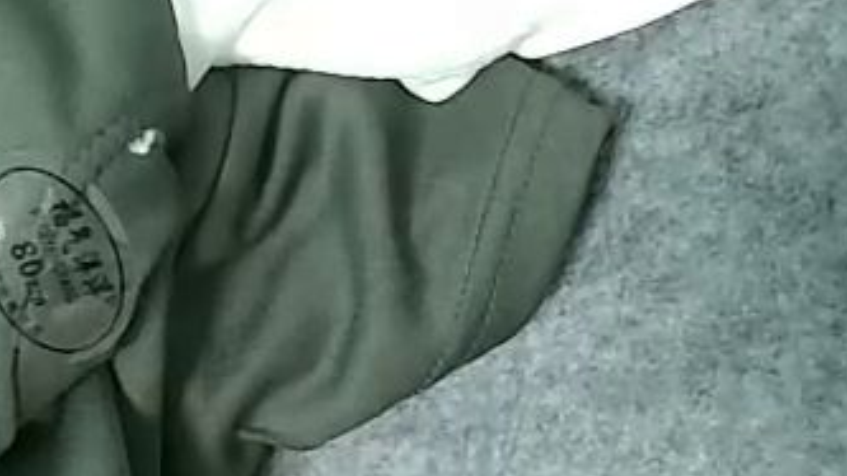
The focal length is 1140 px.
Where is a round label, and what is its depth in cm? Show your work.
Location: (39, 245)
Edges: (1, 310), (98, 213)
Size in pixels = √((98 - 1)² + (310 - 213)²) = 137 px
Actual size ≈ 2.3 cm
Distance = focal length · actual size / size in pixels = 1140 · 2.3 / 137 = 19.1 cm
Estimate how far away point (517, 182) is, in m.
0.219
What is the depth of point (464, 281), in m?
0.220
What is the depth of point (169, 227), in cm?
19.7
